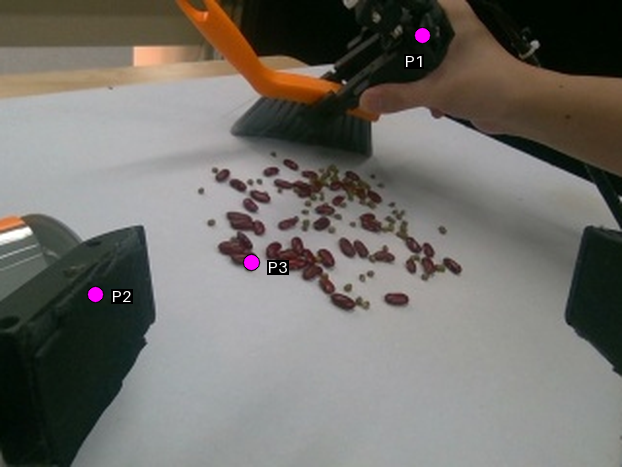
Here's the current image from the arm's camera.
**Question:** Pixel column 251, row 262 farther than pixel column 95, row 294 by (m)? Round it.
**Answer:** Around 0.20 metres.

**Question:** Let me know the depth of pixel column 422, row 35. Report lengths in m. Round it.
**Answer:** Around 0.30 metres.

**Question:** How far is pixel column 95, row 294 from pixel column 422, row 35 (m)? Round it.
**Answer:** Around 0.29 metres.

